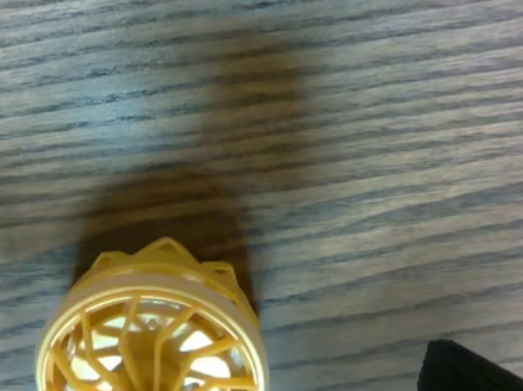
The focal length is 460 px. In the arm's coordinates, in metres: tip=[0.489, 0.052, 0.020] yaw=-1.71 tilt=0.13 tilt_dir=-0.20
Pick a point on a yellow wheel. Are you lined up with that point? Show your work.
Yellow wheel: pixel (153, 349)
Where the gripper would land: (196, 366)
Gap right in the picture ≈ -0.009 m
Gap up in the picture ≈ 0.005 m
Picture right, in the arm's axes = (cos(yaw), sin(yaw)) = (cos(-1.71), sin(-1.71)) = (-0.139, -0.990)
Picture up, in the arm's axes = (-sin(yaw), cos(yaw)) = (0.990, -0.139)
Move = gap right * picture right + gap up * picture up = -0.009 * (-0.139, -0.990) + 0.005 * (0.990, -0.139) = (0.006, 0.008) m
New position = tip + move = (0.489, 0.052) + (0.006, 0.008) = (0.495, 0.060) m
Length of the move = sqrt(0.006^2 + 0.008^2) = 0.010 m
Lined up (within 0.02 m)? 0.010 < 0.02, so yes
